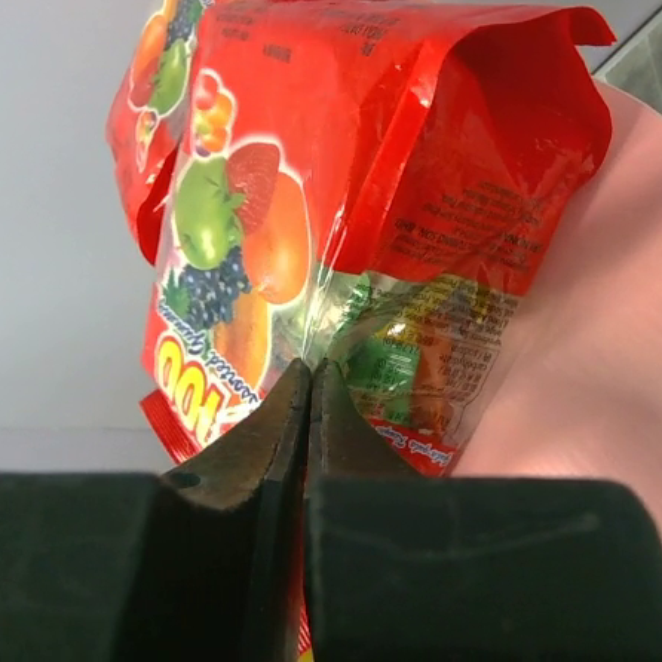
left or right to line up w/ the red bag at x=147, y=120?
[1] right [2] left

[2]

Camera-to-red bag at x=147, y=120 range?
[1] 27.2 centimeters [2] 45.1 centimeters [3] 16.4 centimeters

[1]

